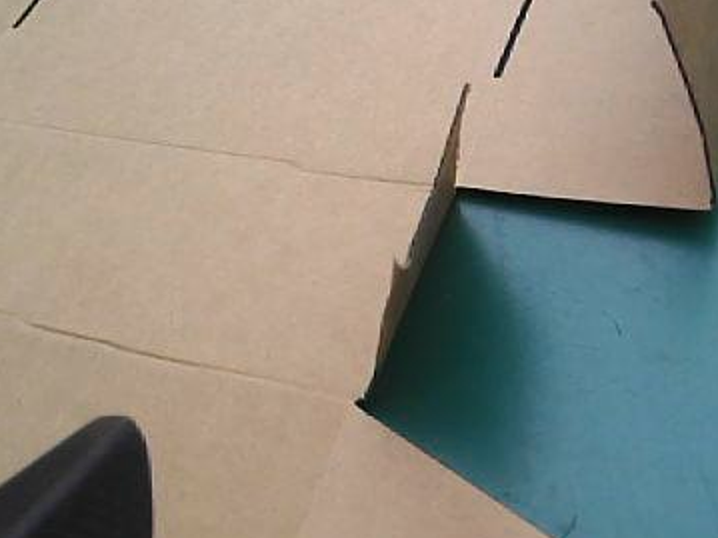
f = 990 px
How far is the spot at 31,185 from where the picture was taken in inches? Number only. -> 18.1
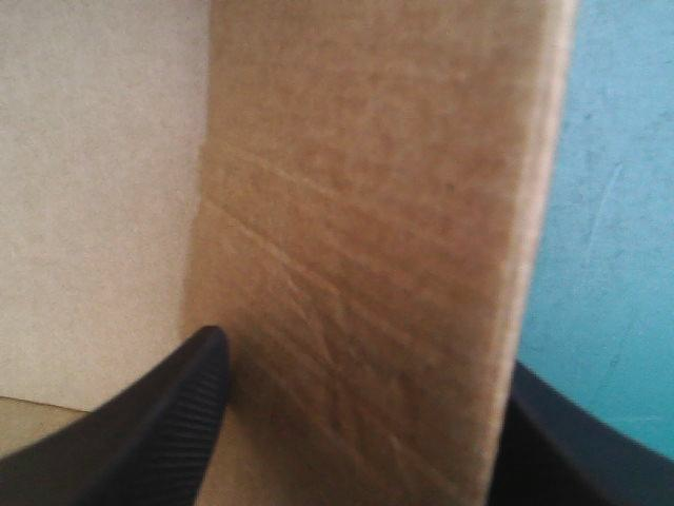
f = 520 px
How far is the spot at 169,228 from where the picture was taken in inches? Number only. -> 7.2
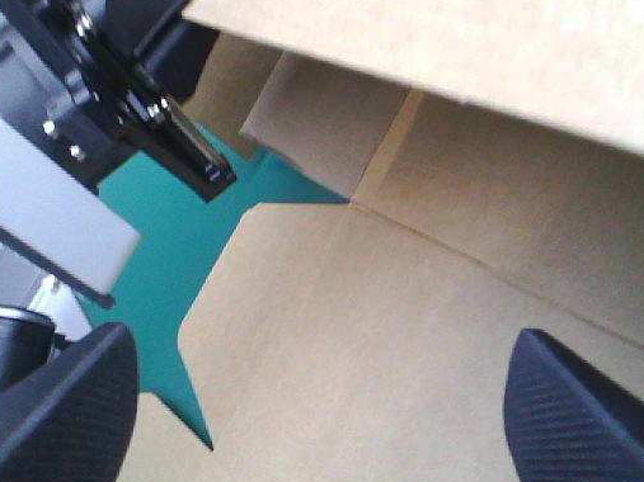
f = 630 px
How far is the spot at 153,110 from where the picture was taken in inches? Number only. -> 10.7
